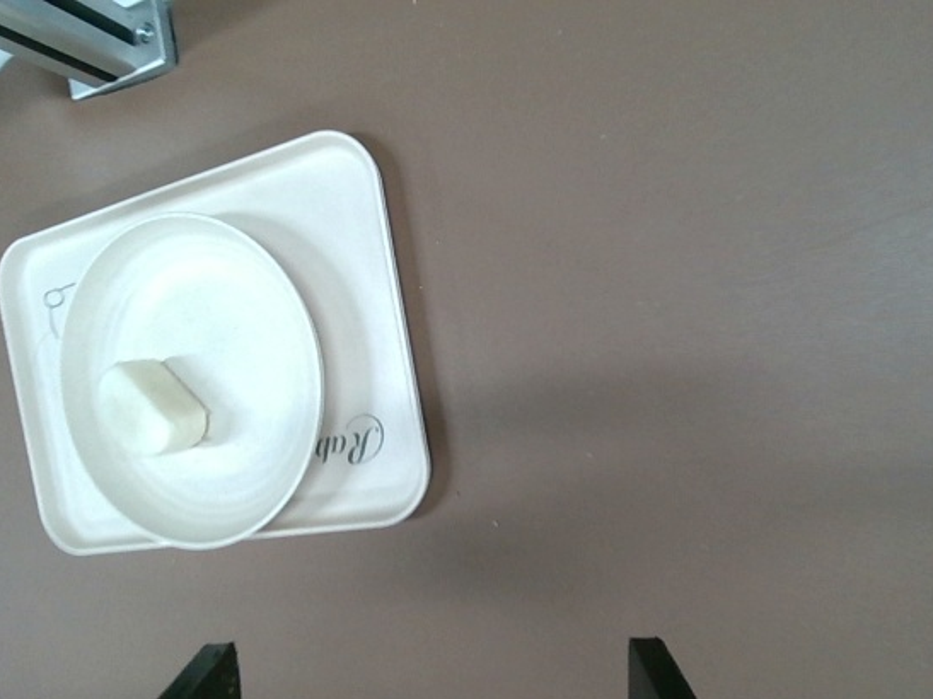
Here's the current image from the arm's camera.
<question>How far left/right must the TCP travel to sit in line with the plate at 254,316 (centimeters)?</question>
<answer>12.2 cm to the left</answer>
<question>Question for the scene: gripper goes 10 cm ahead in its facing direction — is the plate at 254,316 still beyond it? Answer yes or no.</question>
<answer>yes</answer>
